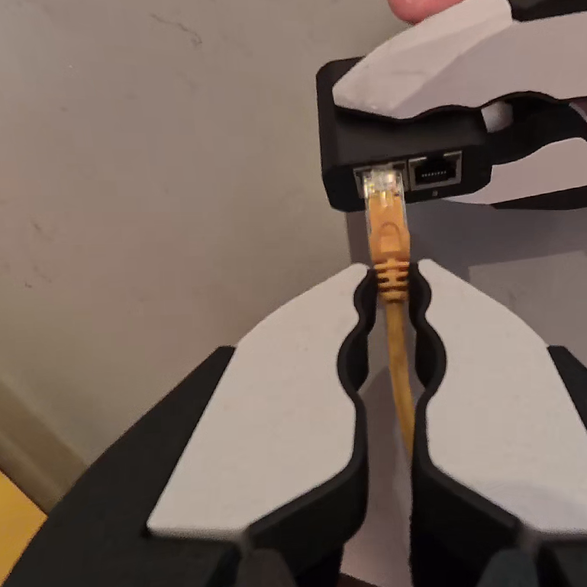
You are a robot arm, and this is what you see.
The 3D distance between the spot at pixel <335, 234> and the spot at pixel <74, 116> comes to 138 millimetres.
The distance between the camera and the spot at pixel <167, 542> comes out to 66 millimetres.
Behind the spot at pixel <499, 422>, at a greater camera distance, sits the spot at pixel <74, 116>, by 187 millimetres.
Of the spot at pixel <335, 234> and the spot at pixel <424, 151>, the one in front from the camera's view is the spot at pixel <424, 151>.
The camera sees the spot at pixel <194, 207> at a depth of 242 millimetres.
